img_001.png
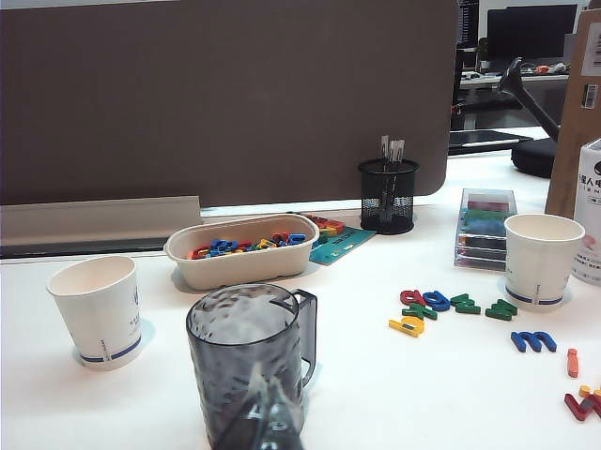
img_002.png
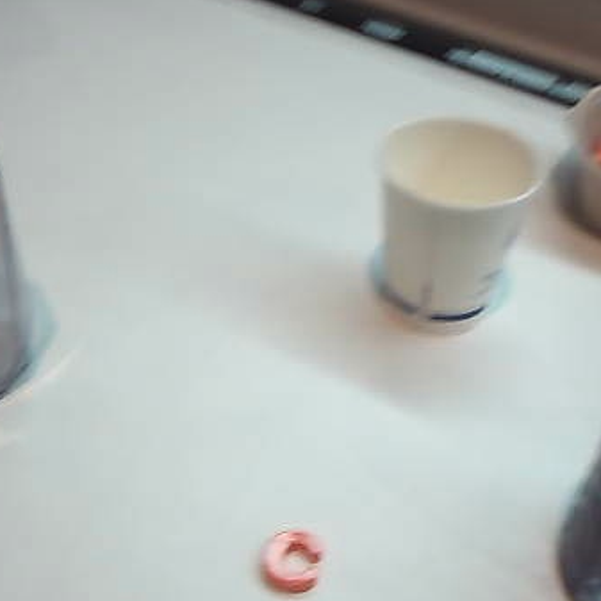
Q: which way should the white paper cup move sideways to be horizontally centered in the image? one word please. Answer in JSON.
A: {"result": "left"}
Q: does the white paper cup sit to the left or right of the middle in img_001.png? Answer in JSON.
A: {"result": "left"}
